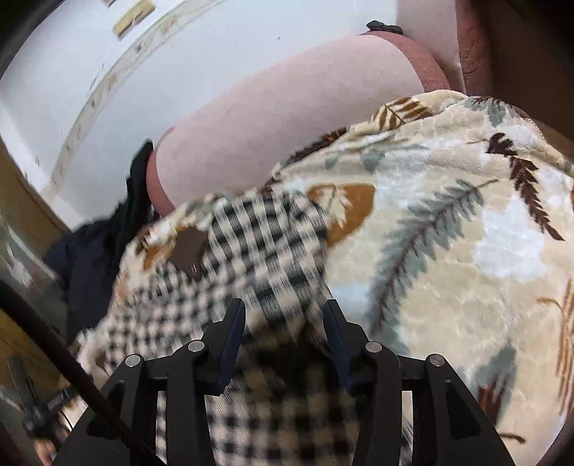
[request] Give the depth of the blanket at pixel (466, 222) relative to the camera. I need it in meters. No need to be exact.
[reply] 0.16 m
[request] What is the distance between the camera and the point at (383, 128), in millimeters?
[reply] 311 mm
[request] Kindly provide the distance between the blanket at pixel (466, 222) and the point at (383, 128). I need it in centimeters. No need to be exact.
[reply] 24 cm
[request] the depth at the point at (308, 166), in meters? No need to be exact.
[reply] 0.35 m
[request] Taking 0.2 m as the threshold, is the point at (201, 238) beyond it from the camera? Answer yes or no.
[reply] Yes
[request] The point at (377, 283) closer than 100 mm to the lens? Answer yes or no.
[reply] No
